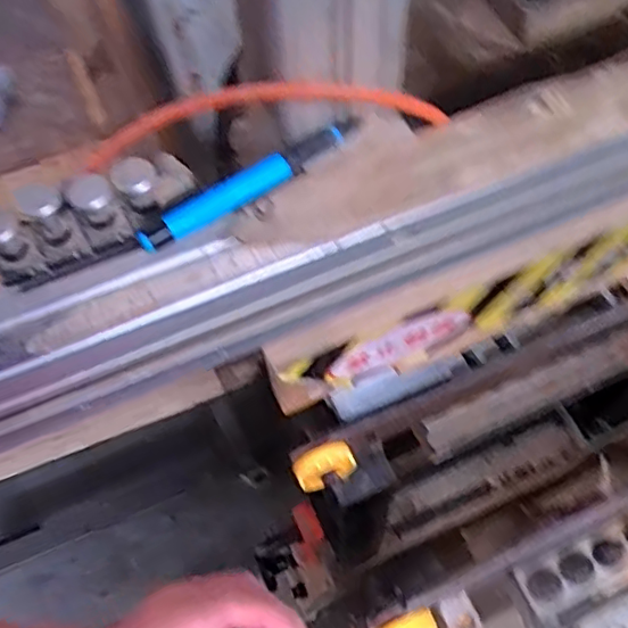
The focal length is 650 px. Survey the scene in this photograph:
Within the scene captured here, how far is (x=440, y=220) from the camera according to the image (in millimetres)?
340

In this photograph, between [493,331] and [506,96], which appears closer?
[506,96]

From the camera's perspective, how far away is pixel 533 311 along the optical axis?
504 millimetres

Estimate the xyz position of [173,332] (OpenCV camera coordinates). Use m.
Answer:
(-0.069, 0.009, 0.319)

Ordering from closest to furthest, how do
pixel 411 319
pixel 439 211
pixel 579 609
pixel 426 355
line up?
pixel 439 211, pixel 411 319, pixel 426 355, pixel 579 609

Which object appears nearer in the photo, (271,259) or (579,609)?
(271,259)

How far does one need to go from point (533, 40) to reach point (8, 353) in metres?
0.59

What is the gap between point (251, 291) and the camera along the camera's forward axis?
320mm

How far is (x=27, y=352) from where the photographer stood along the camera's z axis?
287 mm

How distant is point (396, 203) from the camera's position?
31.8 centimetres

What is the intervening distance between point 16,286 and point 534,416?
2.654ft

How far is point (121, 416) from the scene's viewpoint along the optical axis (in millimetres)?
779

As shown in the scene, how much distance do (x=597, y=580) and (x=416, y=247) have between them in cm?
39.2

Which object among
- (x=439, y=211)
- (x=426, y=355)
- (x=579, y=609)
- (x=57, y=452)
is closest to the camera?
(x=439, y=211)

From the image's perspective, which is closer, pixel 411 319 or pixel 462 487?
pixel 411 319

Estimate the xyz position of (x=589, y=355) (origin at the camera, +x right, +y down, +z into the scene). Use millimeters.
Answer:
(286, 43, 676)

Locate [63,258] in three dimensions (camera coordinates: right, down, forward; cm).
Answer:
(-11.4, -2.5, 29.7)

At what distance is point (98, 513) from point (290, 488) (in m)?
0.38

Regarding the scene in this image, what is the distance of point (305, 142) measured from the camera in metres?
0.34

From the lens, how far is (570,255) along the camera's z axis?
45.5 centimetres

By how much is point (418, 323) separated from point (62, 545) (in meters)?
1.05

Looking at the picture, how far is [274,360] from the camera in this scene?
15.58 inches

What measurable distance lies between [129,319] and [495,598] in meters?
0.69
